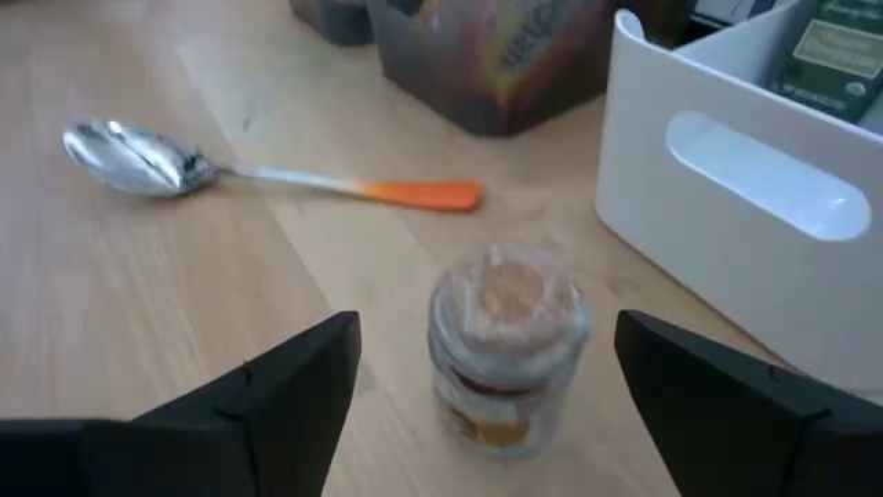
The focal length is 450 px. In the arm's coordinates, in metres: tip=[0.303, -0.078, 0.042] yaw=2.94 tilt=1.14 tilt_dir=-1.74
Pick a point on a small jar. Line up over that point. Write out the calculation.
Small jar: pixel (511, 311)
Going straight down, the gripper lands at: (486, 325)
Gap right in the picture: about 0.005 m
Gap up in the picture: about -0.002 m
Picture right, in the arm's axes = (cos(yaw), sin(yaw)) = (cos(2.94), sin(2.94)) = (-0.980, 0.200)
Picture up, in the arm's axes = (-sin(yaw), cos(yaw)) = (-0.200, -0.980)
Move = gap right * picture right + gap up * picture up = 0.005 * (-0.980, 0.200) + (-0.002) * (-0.200, -0.980) = (-0.004, 0.003) m
New position = tip + move = (0.303, -0.078) + (-0.004, 0.003) = (0.299, -0.075) m
Distance to move = sqrt((-0.004)^2 + 0.003^2) = 0.005 m
Lined up before the move (within 0.02 m)? 0.005 < 0.02, so yes
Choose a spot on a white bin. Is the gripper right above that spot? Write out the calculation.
White bin: pixel (725, 209)
Going straight down, the gripper lands at: (486, 325)
Gap right in the picture: about 0.076 m
Gap up in the picture: about 0.041 m
Picture right, in the arm's axes = (cos(yaw), sin(yaw)) = (cos(2.94), sin(2.94)) = (-0.980, 0.200)
Picture up, in the arm's axes = (-sin(yaw), cos(yaw)) = (-0.200, -0.980)
Move = gap right * picture right + gap up * picture up = 0.076 * (-0.980, 0.200) + 0.041 * (-0.200, -0.980) = (-0.083, -0.025) m
New position = tip + move = (0.303, -0.078) + (-0.083, -0.025) = (0.220, -0.103) m
Distance to move = sqrt((-0.083)^2 + (-0.025)^2) = 0.087 m
Lined up (within 0.02 m)? 0.087 >= 0.02, so no
